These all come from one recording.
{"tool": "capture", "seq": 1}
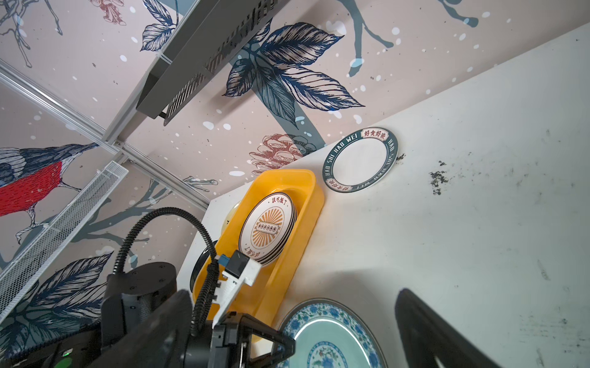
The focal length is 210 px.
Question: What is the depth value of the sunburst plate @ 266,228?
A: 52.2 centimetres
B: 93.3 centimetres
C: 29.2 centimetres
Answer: A

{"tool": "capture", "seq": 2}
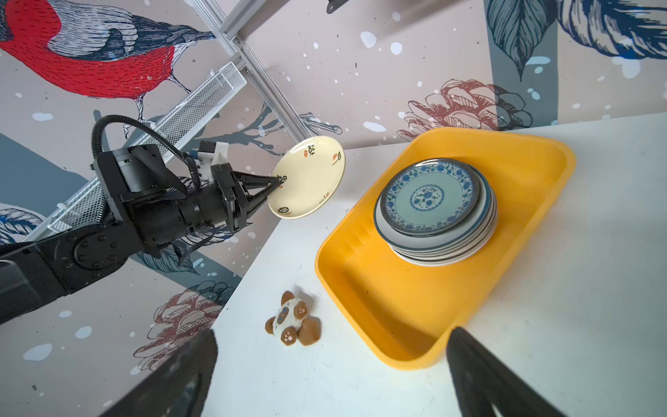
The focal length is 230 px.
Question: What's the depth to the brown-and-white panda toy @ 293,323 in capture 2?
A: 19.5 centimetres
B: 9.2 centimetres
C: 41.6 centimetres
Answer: C

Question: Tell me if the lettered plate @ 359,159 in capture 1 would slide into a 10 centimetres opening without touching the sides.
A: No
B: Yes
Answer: A

